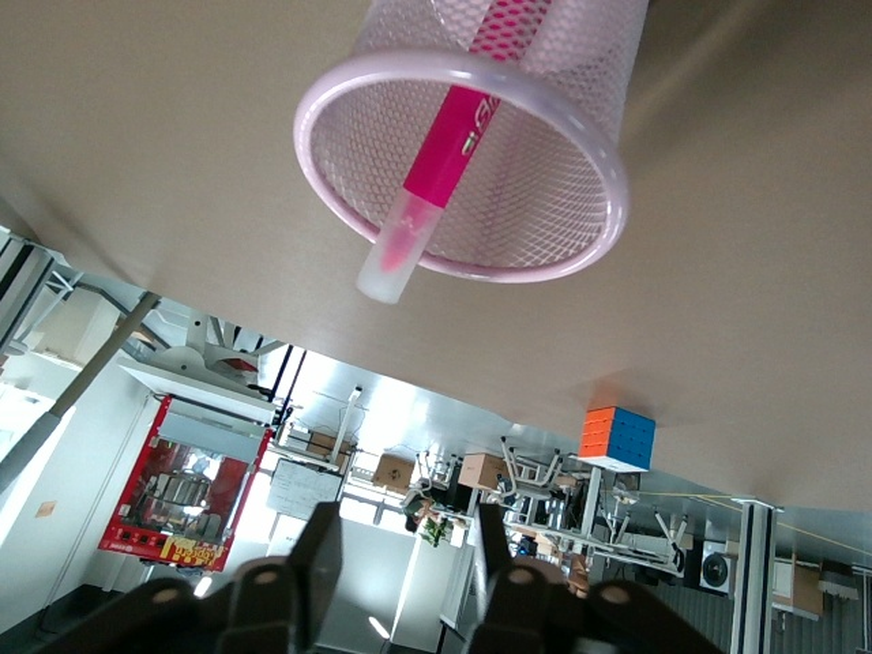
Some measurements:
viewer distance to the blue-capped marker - Can't see any blue-capped marker.
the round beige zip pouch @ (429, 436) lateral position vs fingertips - Not in view.
